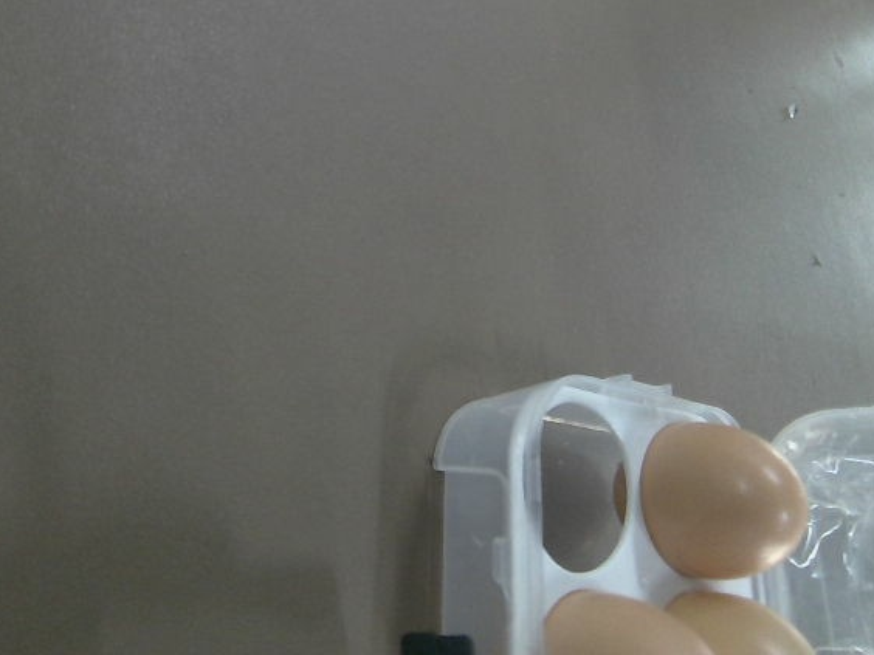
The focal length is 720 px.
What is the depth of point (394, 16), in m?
0.23
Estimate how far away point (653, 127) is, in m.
0.31
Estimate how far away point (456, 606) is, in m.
0.18
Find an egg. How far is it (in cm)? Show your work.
Location: (724, 507)
Opposite edges: (642, 500), (806, 500)
Apparent span = 806 - 642 = 164 px
True span ≈ 4.1 cm
Distance = focal length * true span / apparent span = 720 * 4.1 / 164 = 18.0 cm
